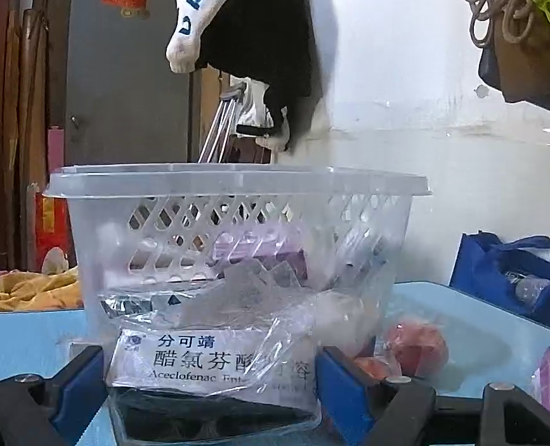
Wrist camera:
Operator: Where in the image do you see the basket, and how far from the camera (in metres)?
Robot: x=237, y=230, 0.296 m
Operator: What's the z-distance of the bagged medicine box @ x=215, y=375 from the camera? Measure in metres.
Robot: 0.125 m.
